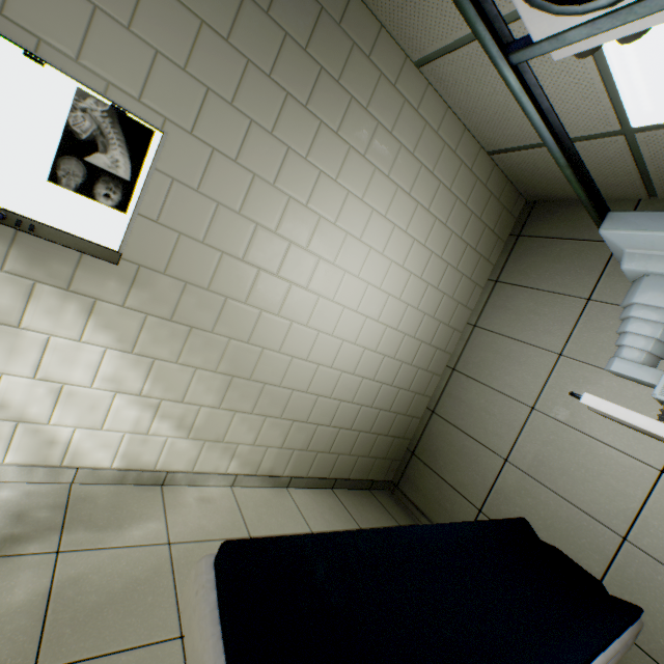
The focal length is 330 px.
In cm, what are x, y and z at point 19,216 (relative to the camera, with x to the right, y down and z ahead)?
(-135, -50, 144)

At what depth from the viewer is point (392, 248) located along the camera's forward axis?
2660mm

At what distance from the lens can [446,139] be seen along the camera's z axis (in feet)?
8.56

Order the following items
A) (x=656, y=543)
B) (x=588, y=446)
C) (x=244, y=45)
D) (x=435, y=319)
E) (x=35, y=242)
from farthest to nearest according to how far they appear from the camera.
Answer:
(x=435, y=319) > (x=588, y=446) > (x=656, y=543) > (x=244, y=45) > (x=35, y=242)

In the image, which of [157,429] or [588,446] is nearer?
[157,429]

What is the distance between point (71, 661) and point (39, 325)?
4.66ft

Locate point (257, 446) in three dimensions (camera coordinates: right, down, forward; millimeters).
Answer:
(-573, 886, 2566)

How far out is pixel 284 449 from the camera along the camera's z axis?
2711mm

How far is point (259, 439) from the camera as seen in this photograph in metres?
2.56

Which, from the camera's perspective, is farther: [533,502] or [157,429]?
[533,502]

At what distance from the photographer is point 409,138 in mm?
2436

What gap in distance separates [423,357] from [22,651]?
3014mm

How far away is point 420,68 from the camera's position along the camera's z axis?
227cm

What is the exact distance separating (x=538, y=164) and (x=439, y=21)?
1401 mm

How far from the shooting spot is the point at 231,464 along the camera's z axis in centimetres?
250

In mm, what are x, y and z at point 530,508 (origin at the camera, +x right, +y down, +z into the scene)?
(1521, 1354, 2541)

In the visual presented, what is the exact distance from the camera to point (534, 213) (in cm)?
321

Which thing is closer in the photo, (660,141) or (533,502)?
(660,141)

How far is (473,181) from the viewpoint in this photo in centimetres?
289

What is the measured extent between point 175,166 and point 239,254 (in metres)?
0.56

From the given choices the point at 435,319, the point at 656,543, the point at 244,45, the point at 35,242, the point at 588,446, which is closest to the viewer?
the point at 35,242

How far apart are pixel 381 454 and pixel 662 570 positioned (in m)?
2.03

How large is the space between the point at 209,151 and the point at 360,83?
1097mm
